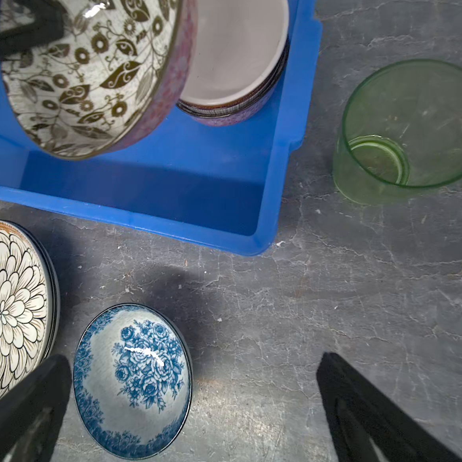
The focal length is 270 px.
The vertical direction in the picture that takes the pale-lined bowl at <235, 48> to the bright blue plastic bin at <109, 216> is down.
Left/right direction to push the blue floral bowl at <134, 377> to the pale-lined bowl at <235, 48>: right.
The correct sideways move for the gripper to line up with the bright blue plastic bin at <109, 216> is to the left.
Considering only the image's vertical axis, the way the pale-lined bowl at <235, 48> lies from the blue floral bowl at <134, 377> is up.
